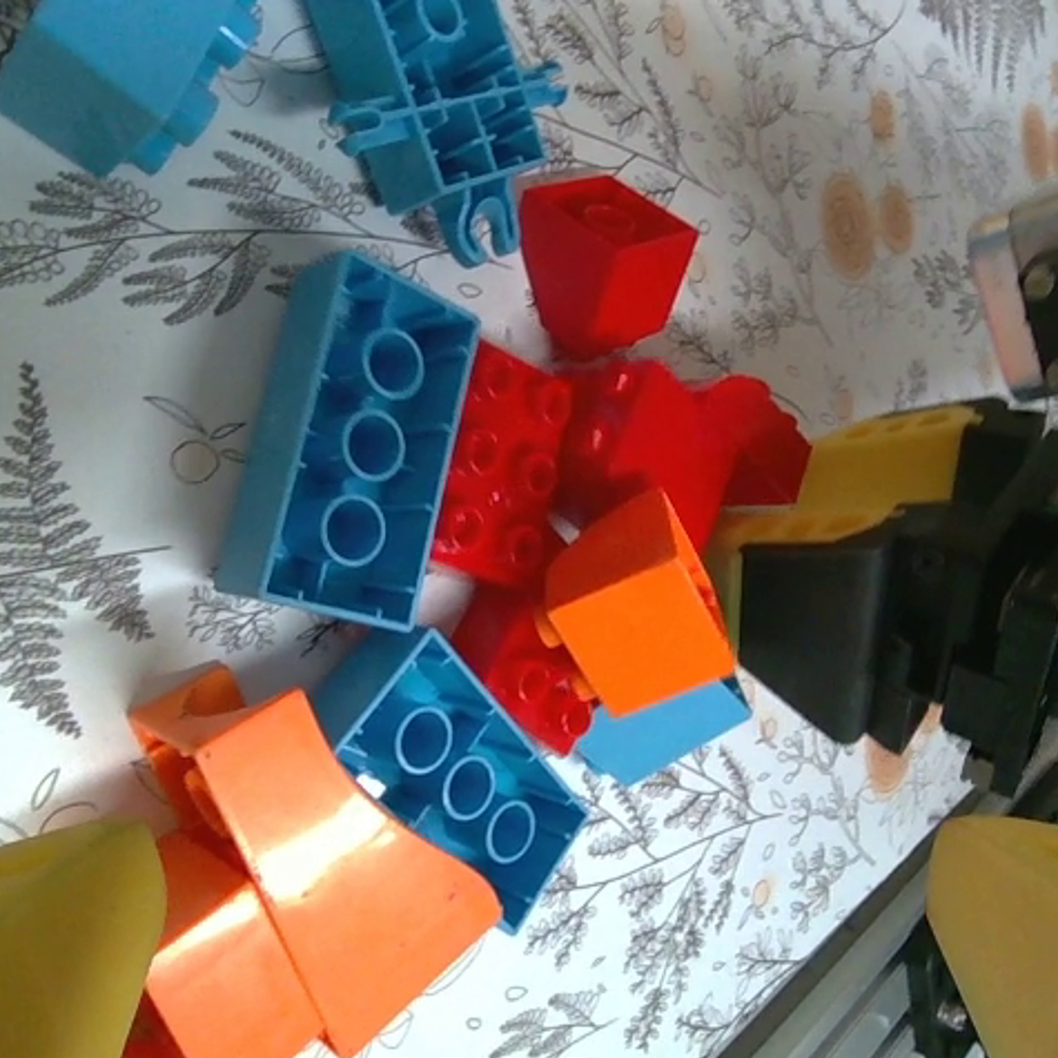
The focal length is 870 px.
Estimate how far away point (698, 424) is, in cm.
20.8
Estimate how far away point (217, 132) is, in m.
0.160
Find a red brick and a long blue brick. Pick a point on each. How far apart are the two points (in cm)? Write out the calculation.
Red brick: at (606, 255), depth ≈ 19.3 cm
Long blue brick: at (361, 435), depth ≈ 16.1 cm
Offset in the image plane ≈ 6.4 cm
Depth offset = 19.3 - 16.1 = 3.2 cm
Total distance = √(offset in the image plane² + depth offset²) = √(6.4² + 3.2²) = 7.2 cm
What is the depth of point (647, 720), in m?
0.211
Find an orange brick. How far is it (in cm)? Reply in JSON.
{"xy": [317, 872], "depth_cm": 14.2}
